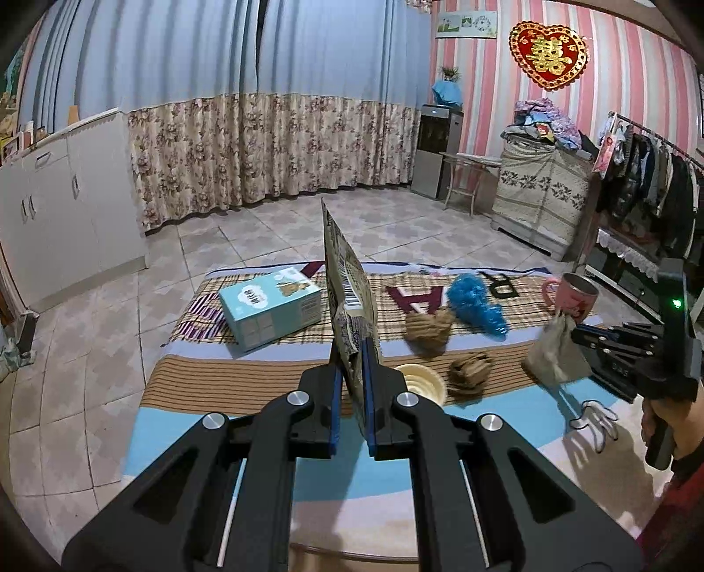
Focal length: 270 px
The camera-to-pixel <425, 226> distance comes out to 2.01 m.
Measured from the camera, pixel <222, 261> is 1.39 m away.
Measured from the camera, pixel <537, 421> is 0.21 m away.
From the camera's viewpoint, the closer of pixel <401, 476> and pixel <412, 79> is pixel <401, 476>.
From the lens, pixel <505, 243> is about 1.91 m away.
